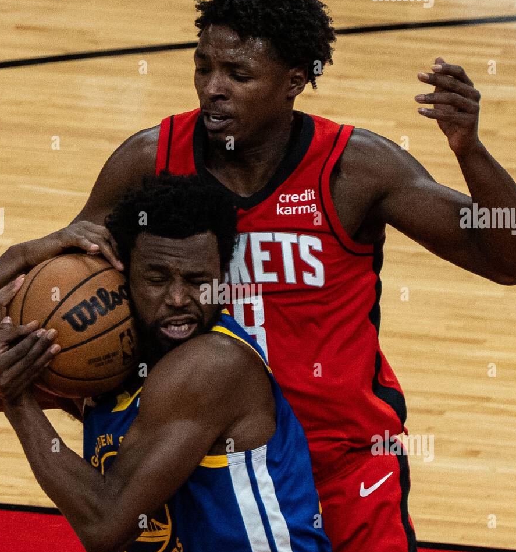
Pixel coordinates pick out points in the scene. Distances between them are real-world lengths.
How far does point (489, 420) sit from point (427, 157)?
14.7 feet

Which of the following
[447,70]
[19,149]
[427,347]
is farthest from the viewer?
[19,149]

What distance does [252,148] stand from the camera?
21.5 ft

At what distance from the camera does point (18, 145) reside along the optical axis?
1516cm

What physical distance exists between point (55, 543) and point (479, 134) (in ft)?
23.1

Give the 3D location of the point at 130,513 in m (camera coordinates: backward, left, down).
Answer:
(-5.01, 0.23, 0.44)

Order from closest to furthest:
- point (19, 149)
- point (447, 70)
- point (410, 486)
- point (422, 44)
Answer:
point (447, 70) → point (410, 486) → point (19, 149) → point (422, 44)

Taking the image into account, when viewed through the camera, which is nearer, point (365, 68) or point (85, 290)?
point (85, 290)

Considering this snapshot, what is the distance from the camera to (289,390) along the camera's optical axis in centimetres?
640

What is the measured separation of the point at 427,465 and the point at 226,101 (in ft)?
13.1

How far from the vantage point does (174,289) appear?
209 inches

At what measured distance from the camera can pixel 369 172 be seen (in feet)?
21.4

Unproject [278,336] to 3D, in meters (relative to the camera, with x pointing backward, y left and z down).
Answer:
(-6.45, -0.05, 0.14)

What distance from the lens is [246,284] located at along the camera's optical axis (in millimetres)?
6462

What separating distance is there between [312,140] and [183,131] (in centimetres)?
32

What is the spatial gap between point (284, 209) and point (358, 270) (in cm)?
26

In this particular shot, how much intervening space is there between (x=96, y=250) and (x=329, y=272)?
101 cm

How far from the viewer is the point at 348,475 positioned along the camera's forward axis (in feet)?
21.2

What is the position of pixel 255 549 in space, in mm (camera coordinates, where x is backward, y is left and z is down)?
(-5269, 6, 529)

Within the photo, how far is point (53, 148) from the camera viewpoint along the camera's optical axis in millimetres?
15089

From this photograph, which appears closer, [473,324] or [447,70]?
[447,70]

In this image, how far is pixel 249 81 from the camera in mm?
6360
